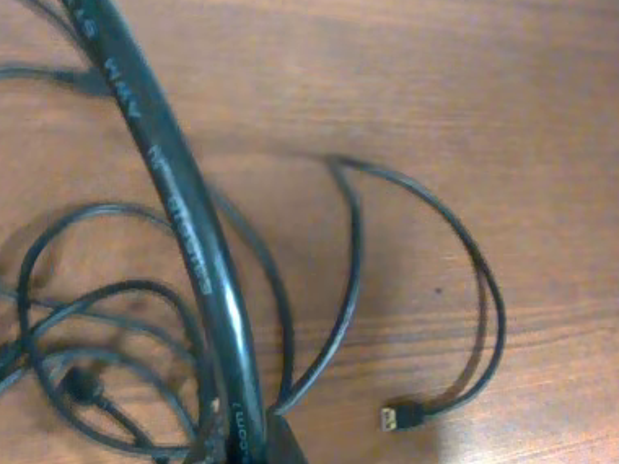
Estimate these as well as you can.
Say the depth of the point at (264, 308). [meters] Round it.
Maybe 0.31 metres.
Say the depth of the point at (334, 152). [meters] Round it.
Maybe 0.38 metres.
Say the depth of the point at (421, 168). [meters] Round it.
Maybe 0.41 metres.
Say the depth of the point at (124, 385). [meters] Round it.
Maybe 0.26 metres.
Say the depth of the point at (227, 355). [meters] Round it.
Maybe 0.07 metres.
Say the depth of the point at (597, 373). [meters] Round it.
Maybe 0.41 metres.
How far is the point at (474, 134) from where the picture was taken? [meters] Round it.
It's roughly 0.45 metres from the lens.
